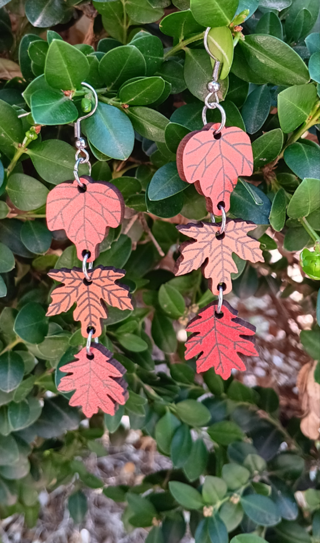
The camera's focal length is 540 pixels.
real-world larger the green leaf located at (271, 61)/the earring located at (215, 239)	earring
the wooden leaf charm located at (215, 162) grip opening (centimetres)	2
true width of the green leaf located at (271, 61) (centimetres)	1
the earring located at (215, 239) distance from viewpoint (centimetres)	15
the green leaf located at (271, 61) distance from viewpoint (centimetres)	14
the earring located at (215, 239) width, estimated (centimetres)	2
